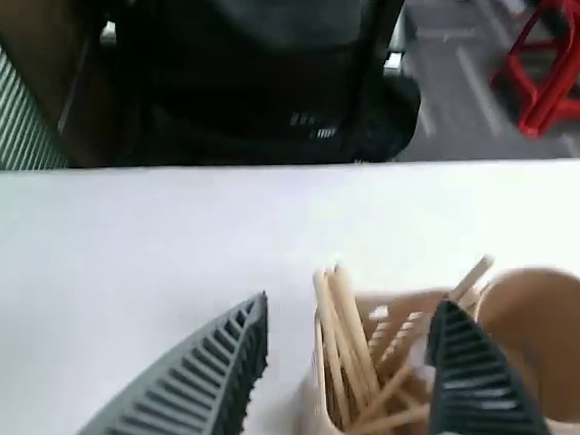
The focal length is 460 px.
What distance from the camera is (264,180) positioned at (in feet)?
1.579

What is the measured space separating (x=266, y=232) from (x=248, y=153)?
0.464 m

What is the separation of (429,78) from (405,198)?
1427 millimetres

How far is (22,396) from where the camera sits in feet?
1.151

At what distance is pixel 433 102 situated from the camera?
5.471ft

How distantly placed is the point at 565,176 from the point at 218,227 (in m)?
0.375

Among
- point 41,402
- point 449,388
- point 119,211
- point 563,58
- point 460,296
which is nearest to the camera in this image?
point 449,388

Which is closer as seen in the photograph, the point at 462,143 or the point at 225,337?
the point at 225,337

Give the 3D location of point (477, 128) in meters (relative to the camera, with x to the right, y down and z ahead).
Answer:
(0.650, -0.307, 1.595)

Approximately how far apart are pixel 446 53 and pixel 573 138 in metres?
0.576

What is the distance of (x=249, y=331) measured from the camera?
111 mm

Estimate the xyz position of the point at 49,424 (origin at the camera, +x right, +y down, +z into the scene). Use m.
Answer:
(-0.177, 0.152, 0.340)

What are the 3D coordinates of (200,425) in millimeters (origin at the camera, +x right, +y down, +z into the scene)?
(-16, 38, 84)

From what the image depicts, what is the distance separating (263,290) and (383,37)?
0.494m

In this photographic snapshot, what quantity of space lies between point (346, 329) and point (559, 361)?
0.383ft

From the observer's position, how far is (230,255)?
428mm

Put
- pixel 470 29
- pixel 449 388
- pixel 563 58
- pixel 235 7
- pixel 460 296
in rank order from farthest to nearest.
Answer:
pixel 470 29 > pixel 563 58 > pixel 235 7 > pixel 460 296 > pixel 449 388

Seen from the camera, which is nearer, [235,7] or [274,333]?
[274,333]

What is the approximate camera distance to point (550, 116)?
5.097 feet

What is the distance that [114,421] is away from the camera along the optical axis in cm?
8.3

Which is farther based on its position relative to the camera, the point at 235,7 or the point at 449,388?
the point at 235,7

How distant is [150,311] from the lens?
0.393m

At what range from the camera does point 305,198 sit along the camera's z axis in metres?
0.470
